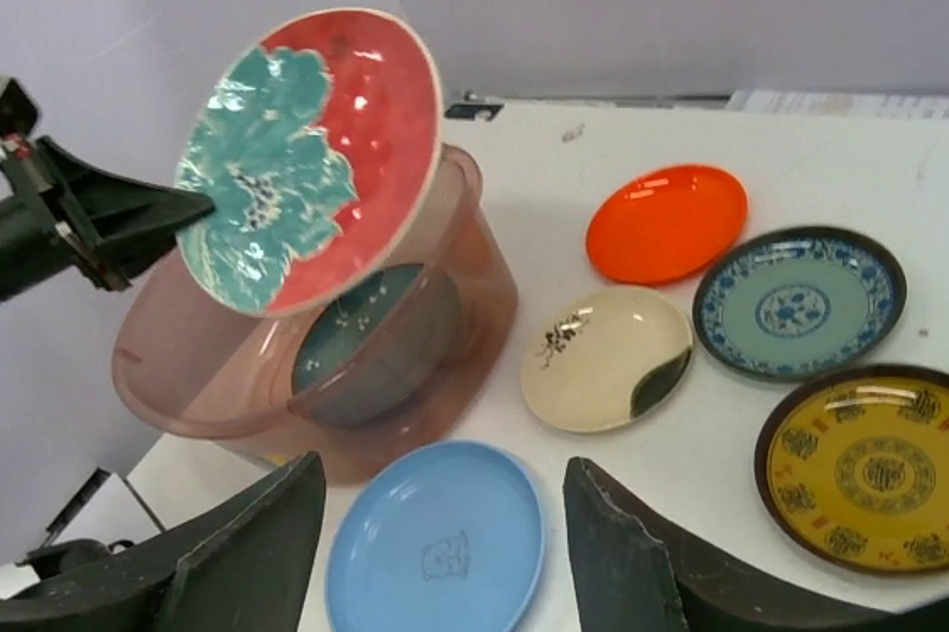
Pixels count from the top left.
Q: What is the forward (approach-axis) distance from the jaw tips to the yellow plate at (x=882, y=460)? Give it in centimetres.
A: 15.7
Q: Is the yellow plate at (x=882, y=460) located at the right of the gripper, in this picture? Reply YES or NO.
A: YES
